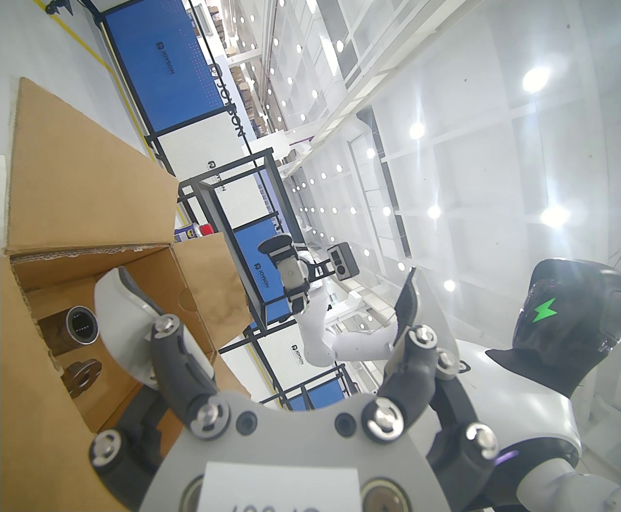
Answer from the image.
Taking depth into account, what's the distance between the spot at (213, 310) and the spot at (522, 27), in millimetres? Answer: It's about 4919 mm.
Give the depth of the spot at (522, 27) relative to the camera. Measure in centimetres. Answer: Its depth is about 256.6 cm.
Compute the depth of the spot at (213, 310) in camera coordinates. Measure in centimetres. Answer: 47.2 cm or so.
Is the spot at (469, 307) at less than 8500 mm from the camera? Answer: Yes
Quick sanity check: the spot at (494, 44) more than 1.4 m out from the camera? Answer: Yes
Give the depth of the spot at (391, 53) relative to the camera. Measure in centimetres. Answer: Close to 408.2 cm.
